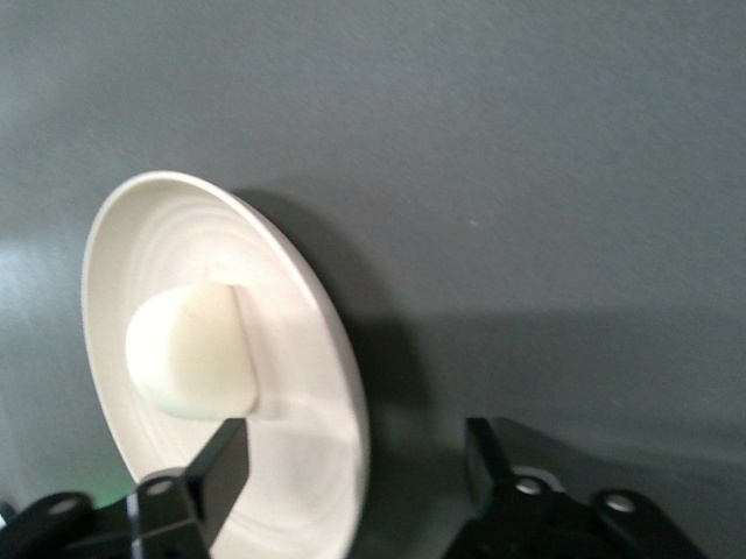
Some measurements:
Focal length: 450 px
how far the bun at (187,349) from the plate at (291,349)
about 0.043 m
Please tell me the depth of the bun at (187,349) as seen from the camera.
about 0.187 m
Report the depth value at the plate at (291,349).
about 0.193 m
To grasp the bun at (187,349), what opening width is needed?
about 0.052 m
